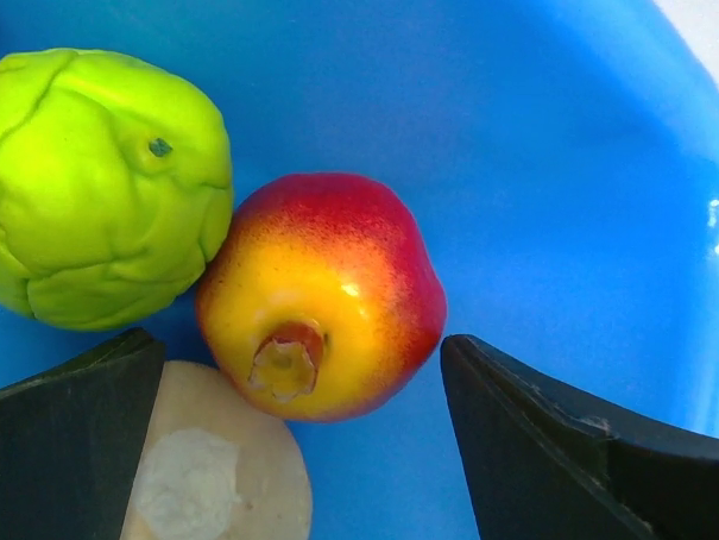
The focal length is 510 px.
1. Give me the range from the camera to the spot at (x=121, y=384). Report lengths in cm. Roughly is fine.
Approx. 11 centimeters.
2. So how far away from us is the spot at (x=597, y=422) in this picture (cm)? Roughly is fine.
Approx. 8 centimeters.
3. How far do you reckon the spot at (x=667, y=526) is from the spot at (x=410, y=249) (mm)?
Approx. 81 millimeters.
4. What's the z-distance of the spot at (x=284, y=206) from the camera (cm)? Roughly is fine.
Approx. 13 centimeters.
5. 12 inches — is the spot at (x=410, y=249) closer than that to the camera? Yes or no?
Yes.
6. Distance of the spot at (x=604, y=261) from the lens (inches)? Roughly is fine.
Approx. 5 inches.
